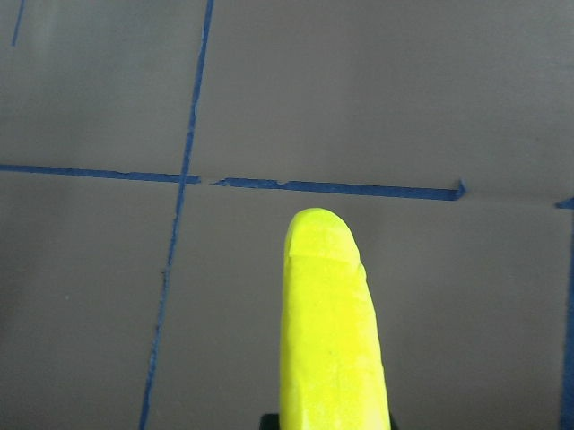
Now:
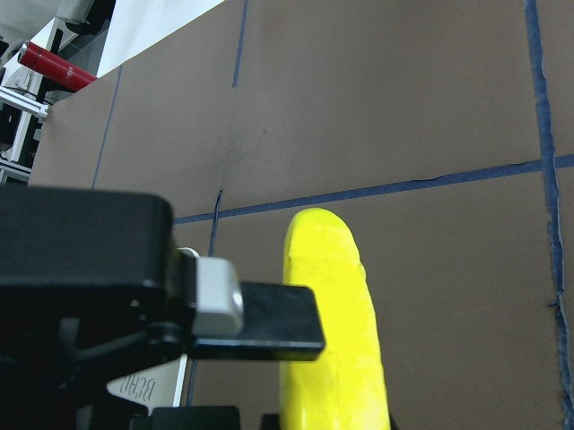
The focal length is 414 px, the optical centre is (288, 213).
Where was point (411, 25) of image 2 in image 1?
[137, 39]
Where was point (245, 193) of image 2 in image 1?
[9, 152]
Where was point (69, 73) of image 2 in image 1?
out of view
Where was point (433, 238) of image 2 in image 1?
[117, 217]
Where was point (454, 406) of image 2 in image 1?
[106, 329]
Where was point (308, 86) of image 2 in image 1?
[66, 67]
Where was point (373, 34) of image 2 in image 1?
[114, 36]
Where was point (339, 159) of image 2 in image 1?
[75, 141]
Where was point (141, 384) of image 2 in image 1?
out of view
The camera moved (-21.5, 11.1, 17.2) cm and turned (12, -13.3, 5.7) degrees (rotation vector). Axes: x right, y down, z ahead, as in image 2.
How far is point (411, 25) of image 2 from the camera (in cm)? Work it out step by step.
In image 1: (137, 39)
Lens distortion: small
Corrected for the turn = (137, 39) rotated by (-12, 13.3, -5.7) degrees = (234, 150)
Parallax in x = 234 − 411 = -177 px
Pixels from centre = 234 − 288 = -54 px
Depth = (focal length × move right − pixels from centre × move ahead) / parallax = (414 × (-21.5) − (-54) × 17.2) / (-177) = (-8901 − (-928.8)) / (-177) = -7972.2 / (-177) = 45.0 cm
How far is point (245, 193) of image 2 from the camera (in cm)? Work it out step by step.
In image 1: (9, 152)
Lens distortion: small
Corrected for the turn = (9, 152) rotated by (-12, 13.3, -5.7) degrees = (132, 262)
Parallax in x = 132 − 245 = -113 px
Pixels from centre = 132 − 288 = -156 px
Depth = (focal length × move right − pixels from centre × move ahead) / parallax = (414 × (-21.5) − (-156) × 17.2) / (-113) = (-8901 − (-2683.2)) / (-113) = -6217.8 / (-113) = 55.0 cm
